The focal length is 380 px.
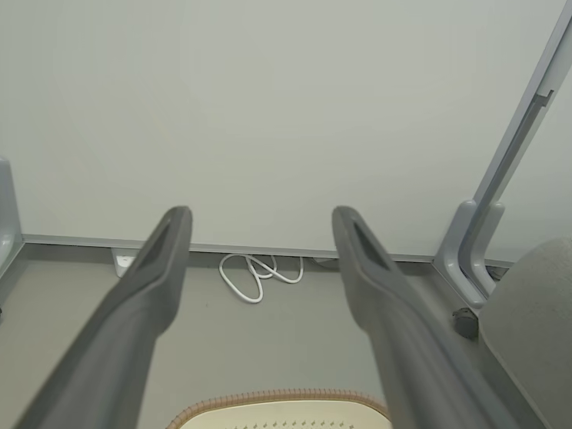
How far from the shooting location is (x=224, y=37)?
0.58 m

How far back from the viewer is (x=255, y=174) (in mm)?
727

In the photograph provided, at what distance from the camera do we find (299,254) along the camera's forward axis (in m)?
0.85

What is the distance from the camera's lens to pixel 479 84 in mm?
707

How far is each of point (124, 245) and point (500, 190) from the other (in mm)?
828

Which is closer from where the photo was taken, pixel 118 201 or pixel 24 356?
pixel 24 356

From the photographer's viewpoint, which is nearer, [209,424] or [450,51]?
[209,424]

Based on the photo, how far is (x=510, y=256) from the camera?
0.98m

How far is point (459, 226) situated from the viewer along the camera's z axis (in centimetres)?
89.1

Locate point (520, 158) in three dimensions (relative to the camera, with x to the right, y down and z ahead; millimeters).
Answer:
(508, -122, 818)

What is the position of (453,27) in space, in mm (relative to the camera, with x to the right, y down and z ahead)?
(292, -327, 639)

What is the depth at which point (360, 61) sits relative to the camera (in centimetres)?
64.3

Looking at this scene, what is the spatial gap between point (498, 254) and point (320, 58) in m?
0.70

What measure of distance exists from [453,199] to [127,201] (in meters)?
0.69

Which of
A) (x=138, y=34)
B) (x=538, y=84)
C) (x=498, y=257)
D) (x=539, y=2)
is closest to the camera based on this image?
(x=138, y=34)

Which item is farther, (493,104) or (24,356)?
(493,104)

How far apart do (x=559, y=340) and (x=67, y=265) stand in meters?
0.87

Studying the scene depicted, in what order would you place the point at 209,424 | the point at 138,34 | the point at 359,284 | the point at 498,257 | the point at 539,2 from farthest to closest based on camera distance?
the point at 498,257
the point at 539,2
the point at 138,34
the point at 209,424
the point at 359,284

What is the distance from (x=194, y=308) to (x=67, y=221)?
0.30 metres

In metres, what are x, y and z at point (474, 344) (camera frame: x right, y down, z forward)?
(0.402, 0.275, 0.825)

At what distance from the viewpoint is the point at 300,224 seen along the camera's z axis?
815 millimetres

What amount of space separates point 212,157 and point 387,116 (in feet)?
1.11

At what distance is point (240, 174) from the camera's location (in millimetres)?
722
